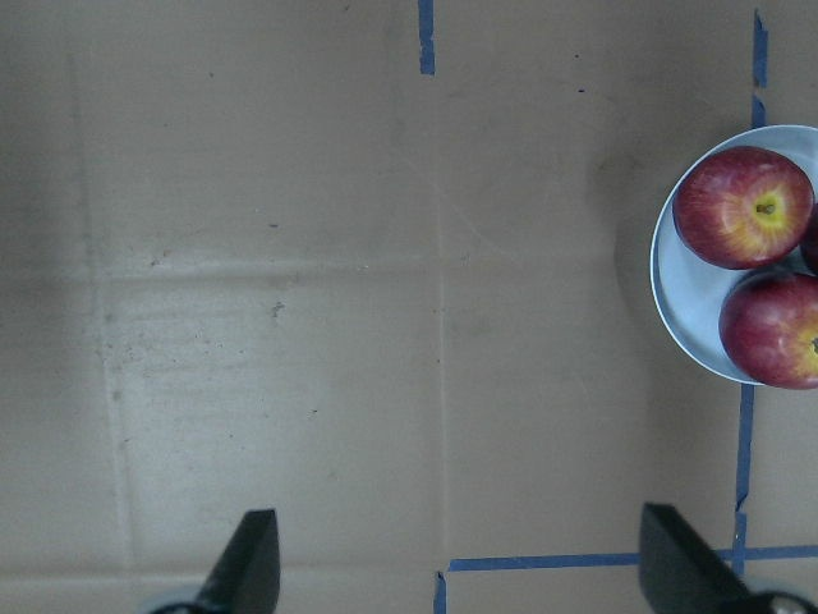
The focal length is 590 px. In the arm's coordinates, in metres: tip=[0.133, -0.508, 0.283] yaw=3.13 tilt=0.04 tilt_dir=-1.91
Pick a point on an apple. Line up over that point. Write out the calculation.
Apple: pixel (743, 205)
Spot straight below the gripper: (426, 360)
Gap right in the image ≈ 0.194 m
Gap up in the image ≈ 0.103 m
Image right, in the arm's axes = (cos(yaw), sin(yaw)) = (cos(3.13), sin(3.13)) = (-1.000, 0.012)
Image up, in the arm's axes = (-sin(yaw), cos(yaw)) = (-0.012, -1.000)
Move = gap right × image right + gap up × image up = 0.194 × (-1.000, 0.012) + 0.103 × (-0.012, -1.000) = (-0.195, -0.101) m
Goal = tip + move = (0.133, -0.508) + (-0.195, -0.101) = (-0.062, -0.609) m
Distance to move = √((-0.195)² + (-0.101)²) = 0.220 m
Already lined up (within 0.02 m)? 0.220 ≥ 0.02, so no
